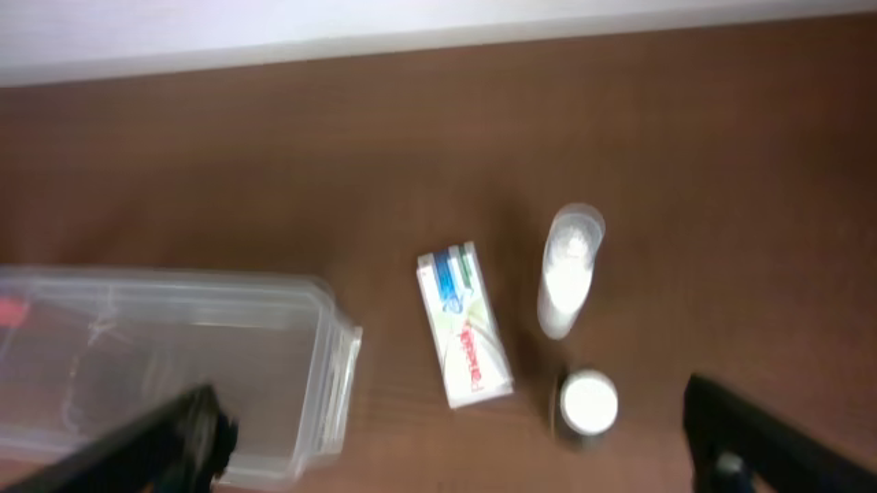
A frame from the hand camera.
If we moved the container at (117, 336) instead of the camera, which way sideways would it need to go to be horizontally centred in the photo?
Right.

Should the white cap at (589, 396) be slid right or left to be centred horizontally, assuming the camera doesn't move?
Left.

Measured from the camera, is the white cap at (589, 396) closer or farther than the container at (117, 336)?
Closer.

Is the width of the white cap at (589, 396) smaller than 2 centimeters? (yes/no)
No.

